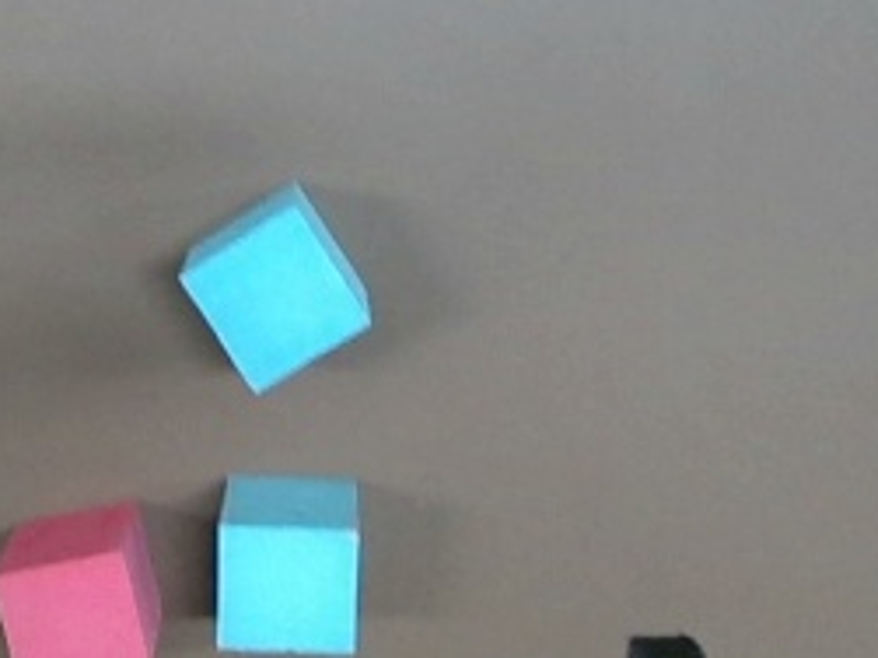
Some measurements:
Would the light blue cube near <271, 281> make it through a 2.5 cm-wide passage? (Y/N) N
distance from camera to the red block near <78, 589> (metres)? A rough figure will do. Looks like 0.59 m.
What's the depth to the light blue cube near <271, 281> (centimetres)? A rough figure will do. It's 57 cm away.
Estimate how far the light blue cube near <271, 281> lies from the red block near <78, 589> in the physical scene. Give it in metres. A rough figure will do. Straight line: 0.16 m.
